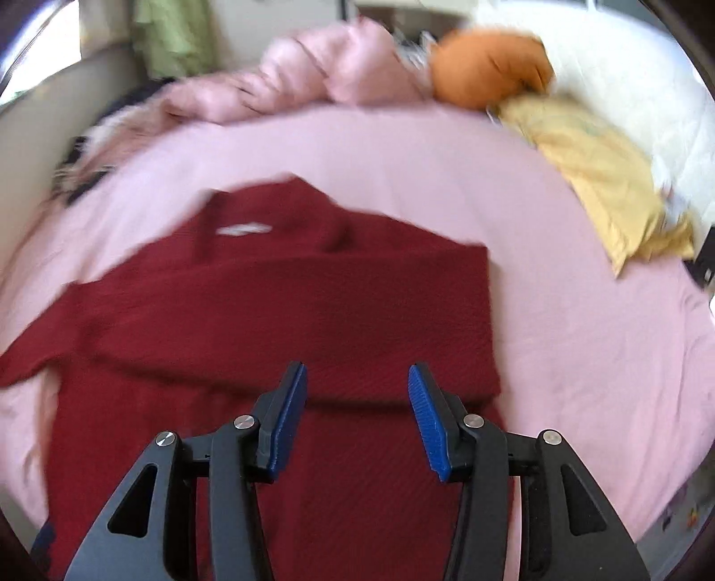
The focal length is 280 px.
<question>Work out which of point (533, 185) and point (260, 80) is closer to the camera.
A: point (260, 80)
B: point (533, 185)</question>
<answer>B</answer>
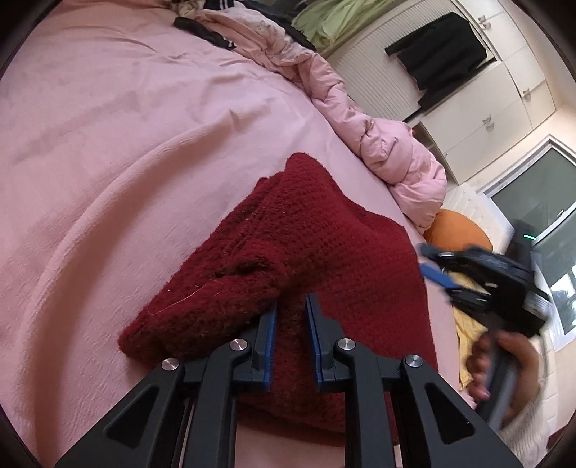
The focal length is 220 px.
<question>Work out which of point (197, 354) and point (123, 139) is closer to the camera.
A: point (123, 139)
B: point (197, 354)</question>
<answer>B</answer>
